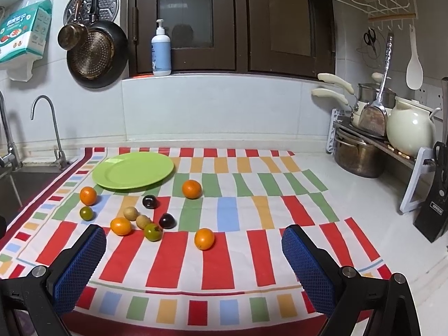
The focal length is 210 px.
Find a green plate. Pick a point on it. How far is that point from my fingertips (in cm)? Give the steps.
Where the fingertips would meet: pixel (196, 221), depth ≈ 12.9 cm
Green plate: pixel (107, 176), depth ≈ 52.7 cm
Ahead = object depth − fingertip depth = 52.7 − 12.9 = 39.8 cm
Right of the fingertips ≈ -22.8 cm
Down from the fingertips ≈ 0.1 cm
Straight-line distance = √(ahead² + right² + down²) = √(39.8² + (-22.8)² + 0.1²) = 45.9 cm
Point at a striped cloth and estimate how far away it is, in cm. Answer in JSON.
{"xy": [226, 256], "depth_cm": 29.6}
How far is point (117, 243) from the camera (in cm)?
32.0
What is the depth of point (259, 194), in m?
0.453
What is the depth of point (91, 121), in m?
0.669
